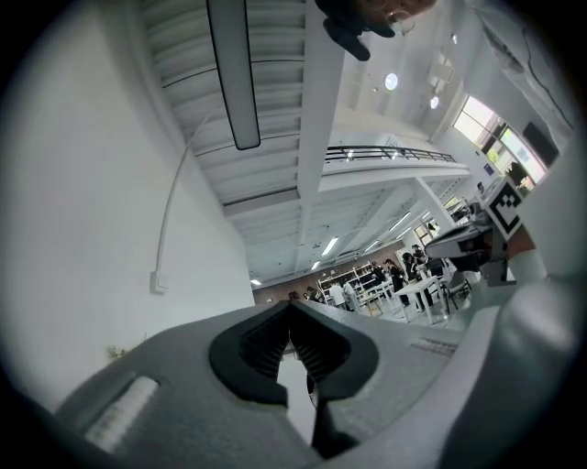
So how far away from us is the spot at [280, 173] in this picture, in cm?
The spot at [280, 173] sits about 179.4 cm away.
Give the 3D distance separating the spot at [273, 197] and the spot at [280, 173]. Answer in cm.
38.2 cm
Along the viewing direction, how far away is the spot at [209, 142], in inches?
It's roughly 44.8 in from the lens.
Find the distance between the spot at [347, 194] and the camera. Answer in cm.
That's 220.6 cm.
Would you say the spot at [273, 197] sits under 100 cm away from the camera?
Nope
